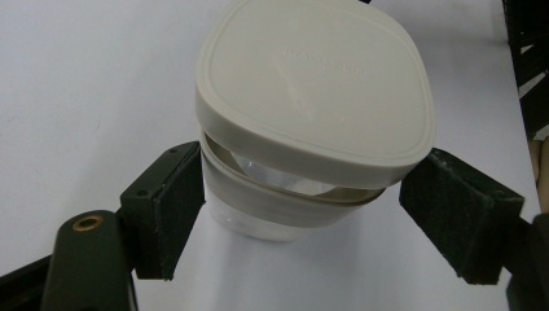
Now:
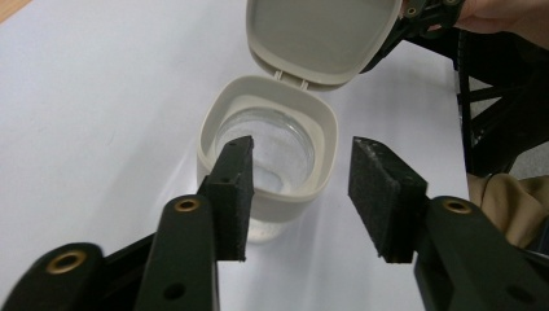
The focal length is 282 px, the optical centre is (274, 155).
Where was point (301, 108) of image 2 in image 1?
moved
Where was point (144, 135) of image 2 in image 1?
[135, 119]
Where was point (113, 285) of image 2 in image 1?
on the gripper
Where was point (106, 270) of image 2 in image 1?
on the gripper
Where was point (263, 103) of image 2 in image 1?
hidden
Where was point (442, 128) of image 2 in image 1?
[491, 87]
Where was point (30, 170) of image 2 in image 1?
out of view
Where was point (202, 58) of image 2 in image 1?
[198, 20]
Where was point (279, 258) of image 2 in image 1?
[308, 259]
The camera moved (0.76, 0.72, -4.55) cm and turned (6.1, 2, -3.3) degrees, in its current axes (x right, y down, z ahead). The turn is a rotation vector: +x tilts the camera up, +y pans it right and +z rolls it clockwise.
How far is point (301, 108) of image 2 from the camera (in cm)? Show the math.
Same point in image 1: it moved, so can't triangulate
Estimated depth ≈ 18.1 cm
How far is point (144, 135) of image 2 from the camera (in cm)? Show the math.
Same point in image 1: (135, 119)
Lens distortion: small
With the camera's turn undone = (135, 119) rotated by (-6.1, -2, 3.3) degrees = (125, 141)
Shift in x = 125 - 144 = -19 px
Pixels from centre = 125 - 274 = -149 px
Depth = (focal length · move right - pixels from centre · move ahead) / shift = (282 · 0.76 - (-149) · (-4.55)) / (-19) = (214.32 - 677.95) / (-19) = -463.63 / (-19) = 24.4 cm
